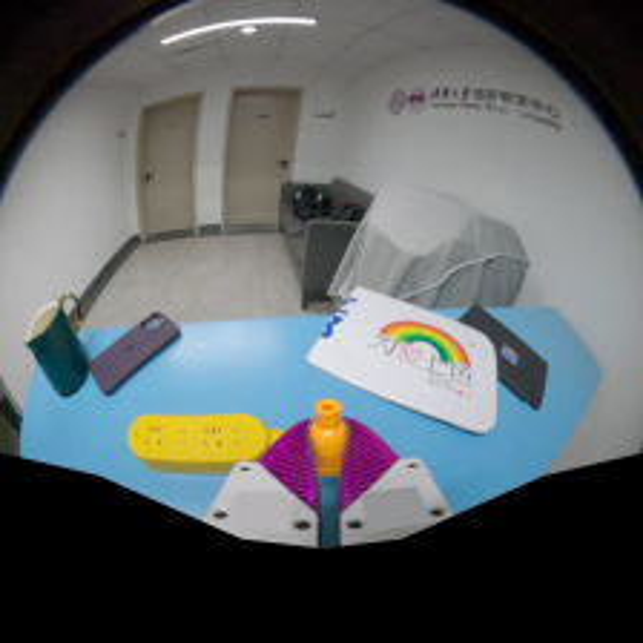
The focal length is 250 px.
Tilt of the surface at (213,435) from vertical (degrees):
88
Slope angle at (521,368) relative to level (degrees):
1
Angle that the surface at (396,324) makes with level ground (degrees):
4
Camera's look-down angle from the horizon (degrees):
39
